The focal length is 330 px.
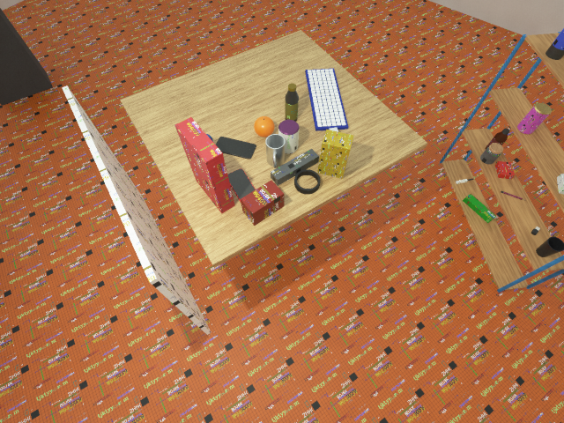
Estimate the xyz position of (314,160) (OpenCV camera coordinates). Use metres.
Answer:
(0.117, -0.184, 1.207)

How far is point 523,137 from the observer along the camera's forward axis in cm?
144.1

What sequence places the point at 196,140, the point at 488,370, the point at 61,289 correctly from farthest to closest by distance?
the point at 61,289, the point at 488,370, the point at 196,140

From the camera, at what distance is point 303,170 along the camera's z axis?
1.19 meters

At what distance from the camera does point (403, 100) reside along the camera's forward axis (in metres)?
2.35

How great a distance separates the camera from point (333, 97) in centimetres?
138.7

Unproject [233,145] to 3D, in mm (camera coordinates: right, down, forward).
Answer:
(-187, -250, 1266)

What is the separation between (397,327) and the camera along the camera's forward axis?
1.58 m

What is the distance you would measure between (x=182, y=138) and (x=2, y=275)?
146.8 centimetres

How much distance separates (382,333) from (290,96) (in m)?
1.15

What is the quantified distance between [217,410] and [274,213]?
91.6cm

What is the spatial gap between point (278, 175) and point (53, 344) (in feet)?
4.38

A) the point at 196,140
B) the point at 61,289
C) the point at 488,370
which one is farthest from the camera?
the point at 61,289

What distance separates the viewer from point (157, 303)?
163.3 centimetres

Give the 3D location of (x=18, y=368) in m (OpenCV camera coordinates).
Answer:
(-1.179, 0.705, 1.487)

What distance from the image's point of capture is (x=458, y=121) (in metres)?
2.25

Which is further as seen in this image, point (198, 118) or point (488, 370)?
point (488, 370)

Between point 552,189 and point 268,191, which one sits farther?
point 552,189

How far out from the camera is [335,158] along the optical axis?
3.658 ft

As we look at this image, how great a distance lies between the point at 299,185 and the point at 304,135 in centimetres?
25.8

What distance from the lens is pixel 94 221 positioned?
1.86 m

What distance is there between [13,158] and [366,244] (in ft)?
7.29

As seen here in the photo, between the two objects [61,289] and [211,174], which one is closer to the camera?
[211,174]
